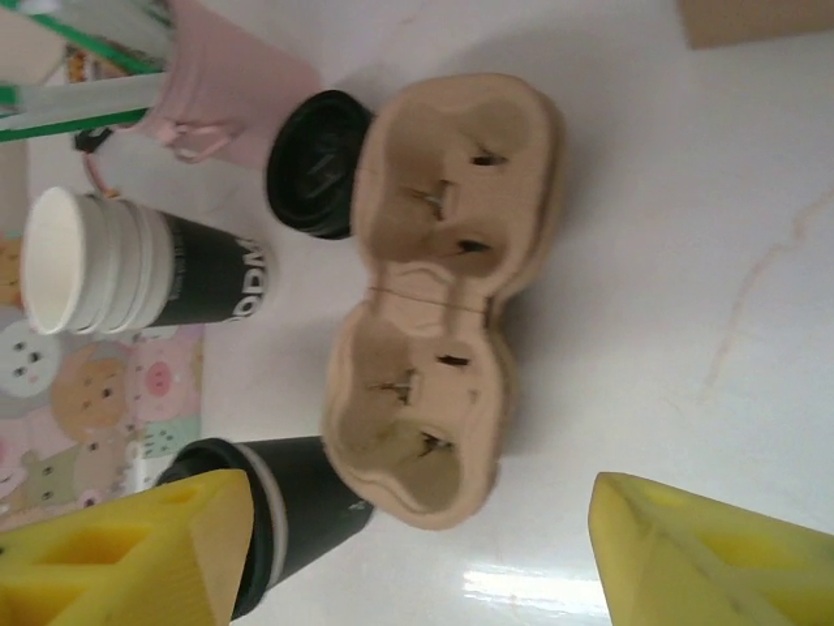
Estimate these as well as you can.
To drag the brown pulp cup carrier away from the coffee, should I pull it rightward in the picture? yes
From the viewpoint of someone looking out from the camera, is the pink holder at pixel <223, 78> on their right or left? left
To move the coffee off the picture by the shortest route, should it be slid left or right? left
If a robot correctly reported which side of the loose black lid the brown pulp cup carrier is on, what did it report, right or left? right
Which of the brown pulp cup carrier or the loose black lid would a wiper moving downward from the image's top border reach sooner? the loose black lid
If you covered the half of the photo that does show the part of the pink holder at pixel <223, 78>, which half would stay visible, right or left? right
